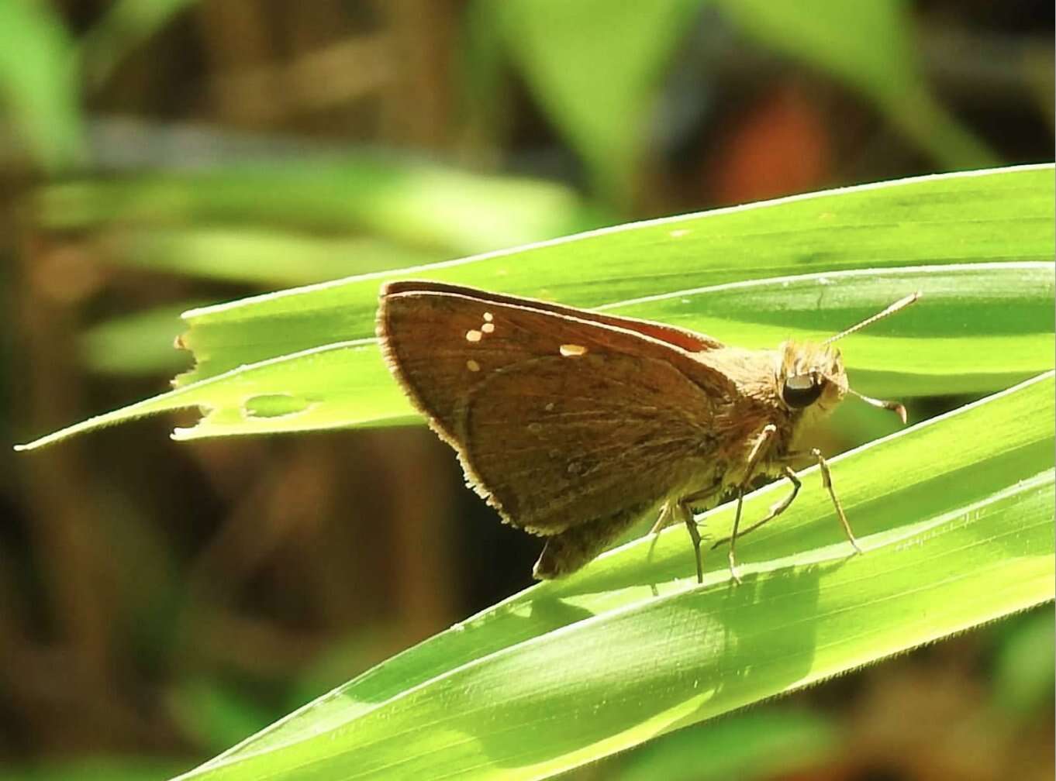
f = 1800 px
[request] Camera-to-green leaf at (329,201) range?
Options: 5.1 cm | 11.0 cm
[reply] 11.0 cm
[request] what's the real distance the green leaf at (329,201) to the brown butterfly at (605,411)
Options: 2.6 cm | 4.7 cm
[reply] 4.7 cm
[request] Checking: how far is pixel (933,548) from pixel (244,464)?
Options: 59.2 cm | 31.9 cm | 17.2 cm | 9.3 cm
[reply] 9.3 cm
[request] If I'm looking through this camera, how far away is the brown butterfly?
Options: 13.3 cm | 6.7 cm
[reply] 6.7 cm
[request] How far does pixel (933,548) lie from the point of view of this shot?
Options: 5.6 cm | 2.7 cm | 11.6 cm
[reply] 5.6 cm
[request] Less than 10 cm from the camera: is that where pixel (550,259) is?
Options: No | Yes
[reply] Yes
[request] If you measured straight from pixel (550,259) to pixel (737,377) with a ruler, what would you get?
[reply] 0.9 cm
